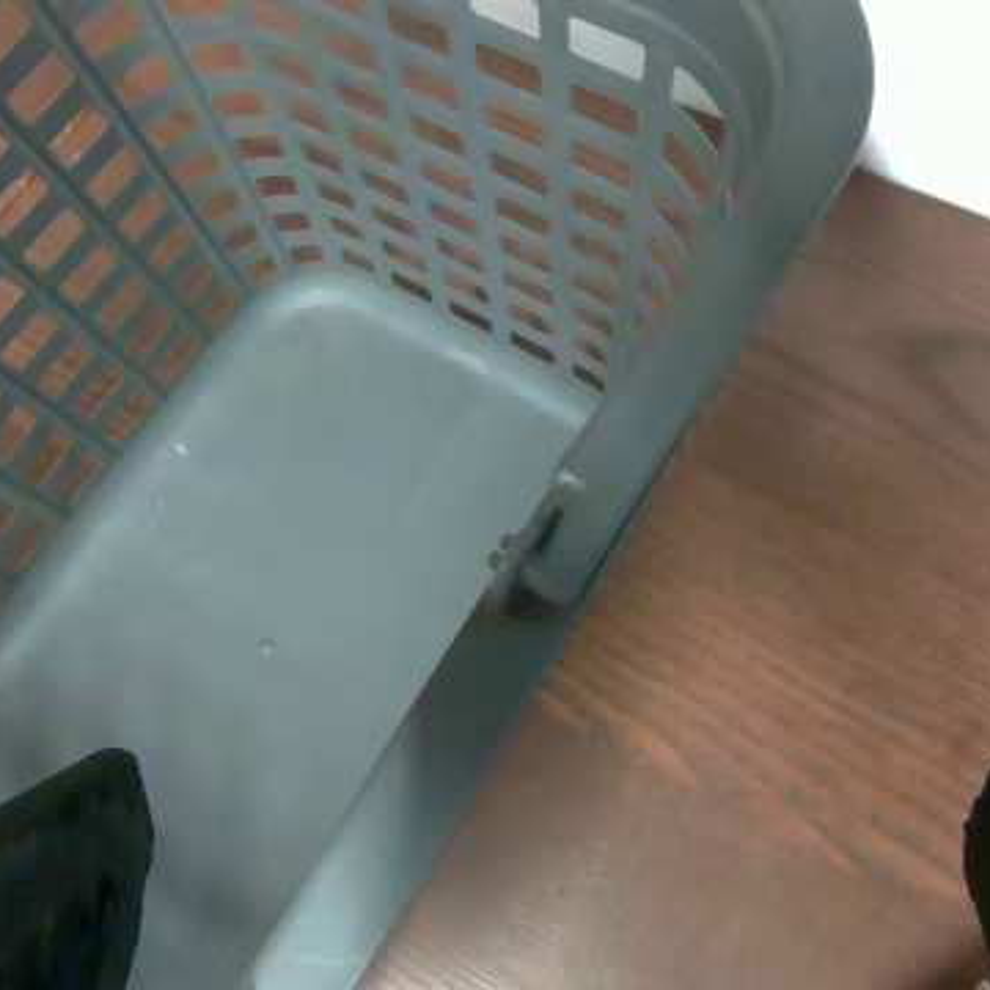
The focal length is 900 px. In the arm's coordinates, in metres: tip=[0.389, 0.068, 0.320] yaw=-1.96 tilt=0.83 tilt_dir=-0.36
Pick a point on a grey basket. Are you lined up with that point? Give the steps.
Grey basket: at (279, 279)
Going straight down, the gripper lands at: (587, 835)
Offset right in the picture ≈ -0.160 m
Offset up in the picture ≈ 0.267 m
Picture right, in the arm's axes = (cos(yaw), sin(yaw)) = (cos(-1.96), sin(-1.96)) = (-0.379, -0.925)
Picture up, in the arm's axes = (-sin(yaw), cos(yaw)) = (0.925, -0.379)
Move = offset right * picture right + offset up * picture up = -0.160 * (-0.379, -0.925) + 0.267 * (0.925, -0.379) = (0.308, 0.047) m
Target = tip + move = (0.389, 0.068) + (0.308, 0.047) = (0.697, 0.115) m
Length of the move = sqrt(0.308^2 + 0.047^2) = 0.312 m
Lined up (within 0.02 m)? 0.312 >= 0.02, so no
